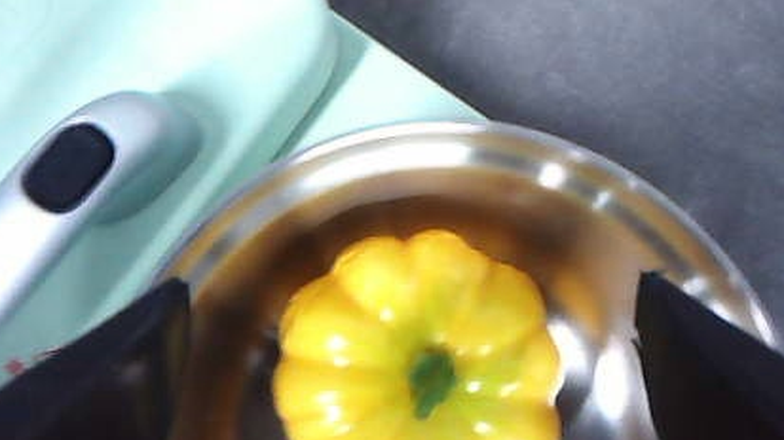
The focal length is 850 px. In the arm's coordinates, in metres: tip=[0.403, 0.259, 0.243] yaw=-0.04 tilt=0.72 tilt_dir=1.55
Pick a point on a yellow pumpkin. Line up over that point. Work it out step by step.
Yellow pumpkin: at (418, 384)
Spot straight below the gripper: (412, 350)
Error right in the picture ≈ 0.002 m
Error up in the picture ≈ -0.008 m
Picture right, in the arm's axes = (cos(yaw), sin(yaw)) = (cos(-0.04), sin(-0.04)) = (0.999, -0.040)
Picture up, in the arm's axes = (-sin(yaw), cos(yaw)) = (0.040, 0.999)
Move = error right * picture right + error up * picture up = 0.002 * (0.999, -0.040) + (-0.008) * (0.040, 0.999) = (0.002, -0.008) m
New position = tip + move = (0.403, 0.259) + (0.002, -0.008) = (0.405, 0.251) m
Length of the move = sqrt(0.002^2 + (-0.008)^2) = 0.008 m
Lined up already (within 0.02 m)? 0.008 < 0.02, so yes
